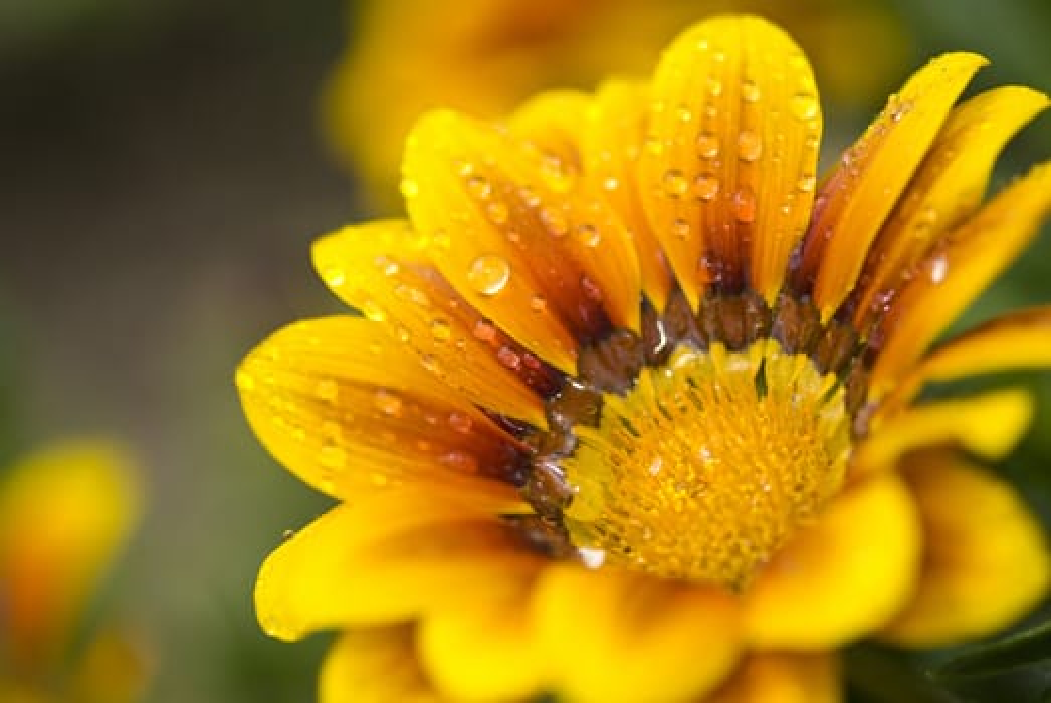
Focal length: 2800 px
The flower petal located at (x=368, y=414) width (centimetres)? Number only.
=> 1.1
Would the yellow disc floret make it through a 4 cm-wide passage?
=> Yes.
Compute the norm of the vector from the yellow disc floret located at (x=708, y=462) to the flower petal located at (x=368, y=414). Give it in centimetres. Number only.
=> 2.4
